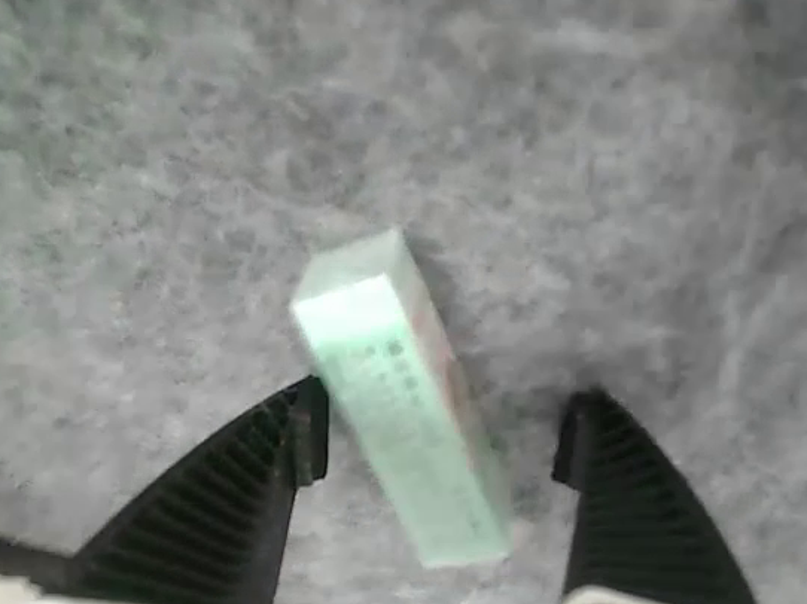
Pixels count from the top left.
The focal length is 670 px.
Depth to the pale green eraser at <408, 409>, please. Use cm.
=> Around 10.7 centimeters.
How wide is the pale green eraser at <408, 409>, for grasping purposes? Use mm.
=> Around 22 millimeters.
